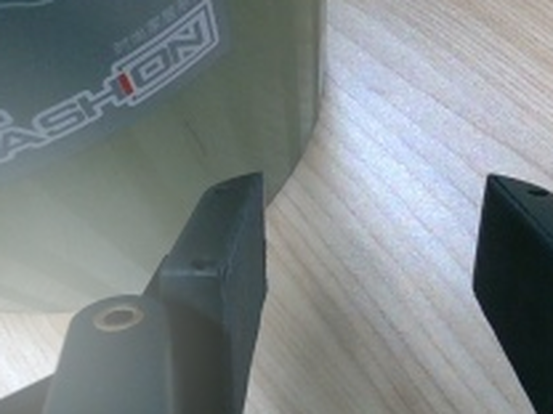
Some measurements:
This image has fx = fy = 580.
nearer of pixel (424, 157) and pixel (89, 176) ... Pixel (89, 176)
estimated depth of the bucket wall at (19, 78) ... 3.1 inches
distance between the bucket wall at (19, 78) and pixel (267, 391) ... 4.0 inches
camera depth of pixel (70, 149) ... 3.8 inches
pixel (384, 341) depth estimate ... 6.0 inches
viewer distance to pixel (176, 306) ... 2.9 inches
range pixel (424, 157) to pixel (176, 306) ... 4.7 inches
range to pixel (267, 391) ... 6.0 inches
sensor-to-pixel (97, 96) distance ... 3.5 inches
